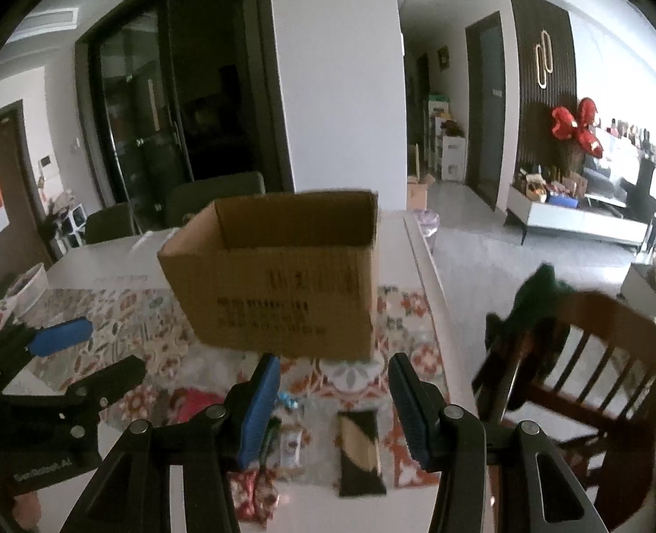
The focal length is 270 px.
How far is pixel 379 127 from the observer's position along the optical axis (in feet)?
3.98

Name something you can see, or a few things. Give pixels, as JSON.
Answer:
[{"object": "wooden chair", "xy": [595, 379]}]

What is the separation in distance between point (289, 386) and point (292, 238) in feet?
0.65

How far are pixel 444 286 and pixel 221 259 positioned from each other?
1.51 metres

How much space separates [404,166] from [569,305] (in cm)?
119.2

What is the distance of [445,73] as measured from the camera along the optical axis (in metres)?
3.01

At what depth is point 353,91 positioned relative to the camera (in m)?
1.12

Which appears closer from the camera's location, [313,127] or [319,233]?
[319,233]

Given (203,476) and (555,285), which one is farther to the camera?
(555,285)

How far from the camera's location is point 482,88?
2.28 metres

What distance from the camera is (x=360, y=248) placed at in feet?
0.70

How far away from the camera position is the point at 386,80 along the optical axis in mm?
1066

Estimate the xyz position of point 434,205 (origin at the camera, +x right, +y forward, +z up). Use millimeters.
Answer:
(1060, 2556, 628)

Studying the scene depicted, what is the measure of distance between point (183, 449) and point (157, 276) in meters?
0.57

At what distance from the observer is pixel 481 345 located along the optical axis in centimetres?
114.3

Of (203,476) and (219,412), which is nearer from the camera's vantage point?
(203,476)

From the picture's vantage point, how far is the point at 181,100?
50.70 inches

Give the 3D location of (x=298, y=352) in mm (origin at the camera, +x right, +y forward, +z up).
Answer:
(-34, 307, -100)
